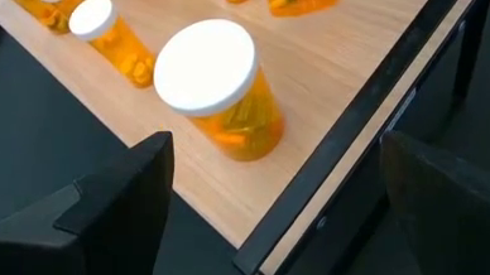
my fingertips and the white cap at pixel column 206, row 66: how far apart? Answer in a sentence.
Distance from the claw tips to the white cap at pixel column 206, row 66 is estimated at 7 cm.

